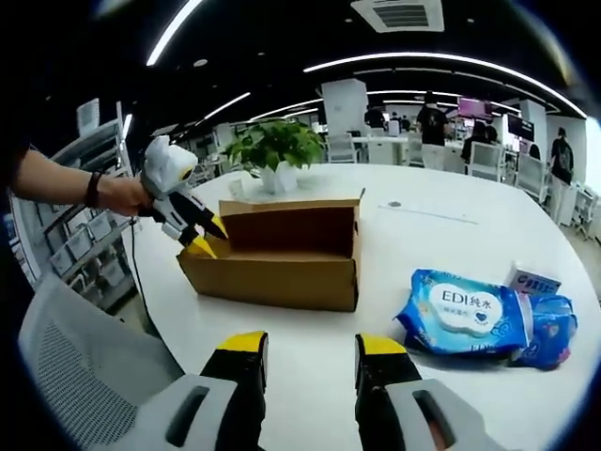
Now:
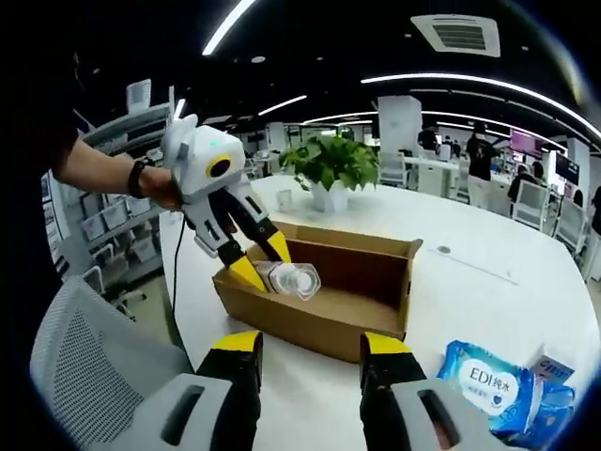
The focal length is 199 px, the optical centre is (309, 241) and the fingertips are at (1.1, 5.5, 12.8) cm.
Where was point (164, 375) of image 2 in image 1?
[149, 369]
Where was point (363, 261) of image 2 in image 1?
[312, 217]
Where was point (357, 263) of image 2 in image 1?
[307, 220]
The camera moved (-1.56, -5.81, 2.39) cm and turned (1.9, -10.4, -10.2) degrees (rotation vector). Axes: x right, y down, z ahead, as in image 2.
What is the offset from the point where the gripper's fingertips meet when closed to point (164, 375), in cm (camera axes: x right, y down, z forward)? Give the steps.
Match in image 1: (149, 369)
Lens distortion: too large to triangulate
Depth by eye ≈ 18.0 cm
Right of the camera ≈ -21.0 cm
Down from the camera ≈ 19.4 cm
From the fingertips = (right, down, depth) − fingertips = (-21.0, 19.4, 18.0) − (1.1, 5.5, 12.8) = (-22.1, 13.9, 5.2) cm
If I closed now, would that point be between the fingertips? no
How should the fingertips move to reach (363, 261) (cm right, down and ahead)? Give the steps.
Match in image 1: (312, 217)
Lens distortion: small
Corrected for the turn = (312, 217) rotated by (-1.9, 10.4, 10.2) degrees = (352, 227)
Shift in y = 227 − 261 = -34 px
Pixels from centre = 227 − 241 = -14 px
Depth = (focal length × move down − pixels from centre × move ahead) ÷ shift = (199 × (-5.81) − (-14) × 2.39) ÷ (-34) = (-1156.19 − (-33.46)) ÷ (-34) = -1122.73 ÷ (-34) = 33.0 cm
Right of the camera ≈ 9.2 cm
Down from the camera ≈ 3.5 cm
From the fingertips = (right, down, depth) − fingertips = (9.2, 3.5, 33.0) − (1.1, 5.5, 12.8) = (8.1, -2.0, 20.2) cm
If I closed now, would that point be between the fingertips? no
